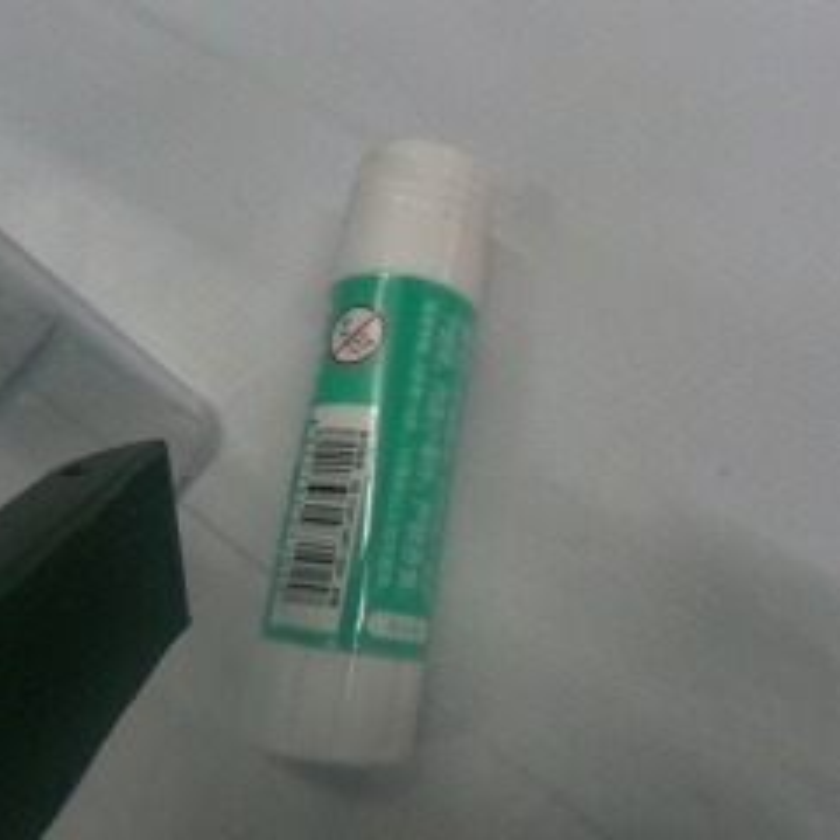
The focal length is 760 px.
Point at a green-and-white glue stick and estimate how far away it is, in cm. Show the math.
Position in the image: (376, 460)
Edge pixels: (326, 765), (419, 142)
Apparent size = sqrt((419 - 326)**2 + (765 - 142)**2) = 630 px
True size ~ 9.7 cm
Distance from the camera = focal length * true size / apparent size = 760 * 9.7 / 630 = 11.7 cm
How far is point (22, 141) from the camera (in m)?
0.163
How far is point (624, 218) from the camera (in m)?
0.150
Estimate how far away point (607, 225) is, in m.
0.149
